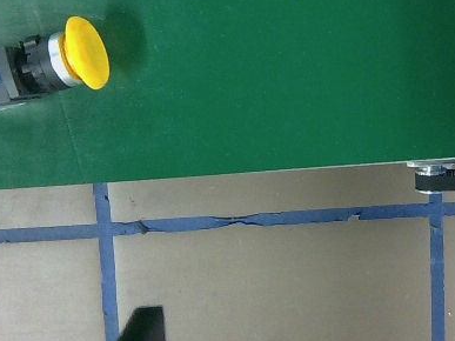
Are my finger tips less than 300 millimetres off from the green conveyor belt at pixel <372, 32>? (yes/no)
Yes
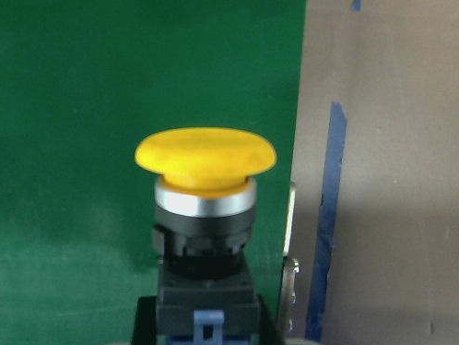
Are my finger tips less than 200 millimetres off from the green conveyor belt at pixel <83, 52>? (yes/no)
Yes
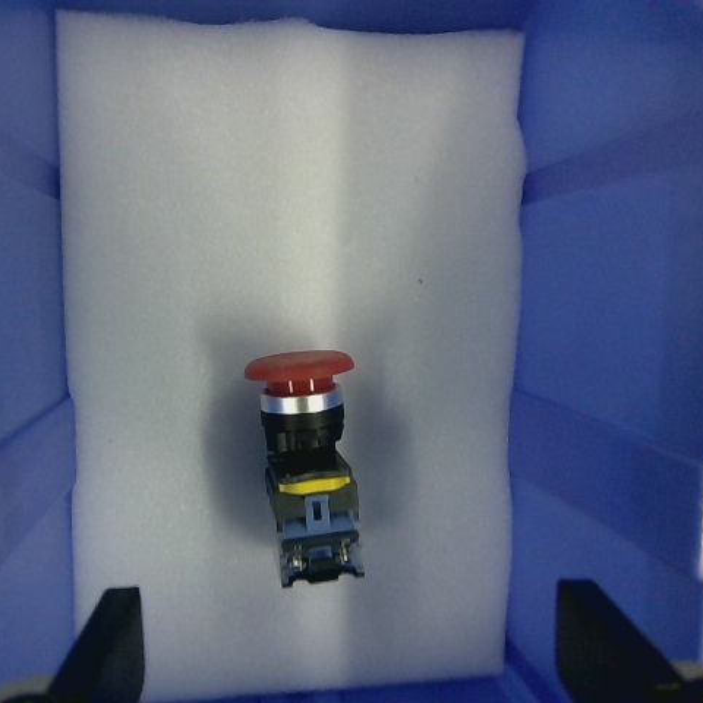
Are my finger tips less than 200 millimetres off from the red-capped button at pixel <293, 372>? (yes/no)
Yes
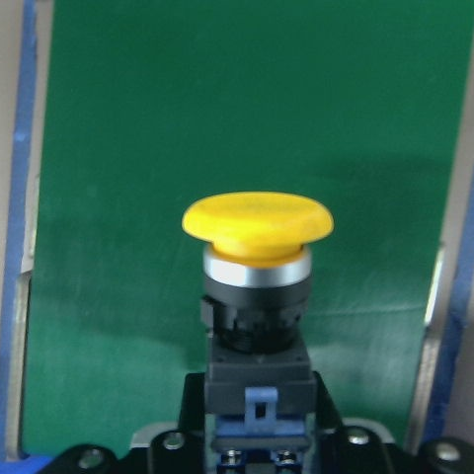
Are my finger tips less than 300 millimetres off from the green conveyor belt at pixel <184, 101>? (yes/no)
Yes
